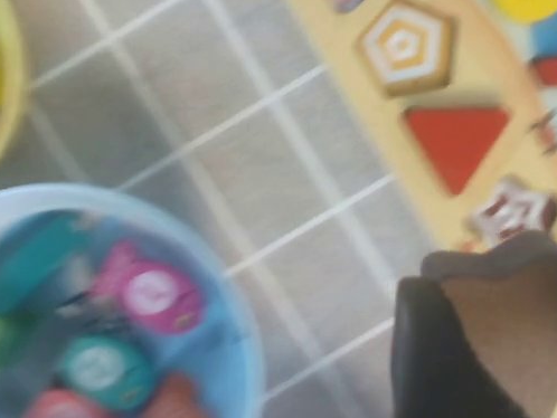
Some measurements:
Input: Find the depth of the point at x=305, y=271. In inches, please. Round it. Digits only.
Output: 10
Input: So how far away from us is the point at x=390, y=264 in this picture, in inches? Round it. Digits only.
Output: 10
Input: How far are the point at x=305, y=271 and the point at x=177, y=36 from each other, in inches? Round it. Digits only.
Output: 4
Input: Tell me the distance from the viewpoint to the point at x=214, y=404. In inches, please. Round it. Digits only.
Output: 9
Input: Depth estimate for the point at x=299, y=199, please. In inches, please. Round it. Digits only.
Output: 10
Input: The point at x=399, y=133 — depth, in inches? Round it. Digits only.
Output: 10
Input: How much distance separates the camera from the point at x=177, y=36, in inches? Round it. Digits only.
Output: 10
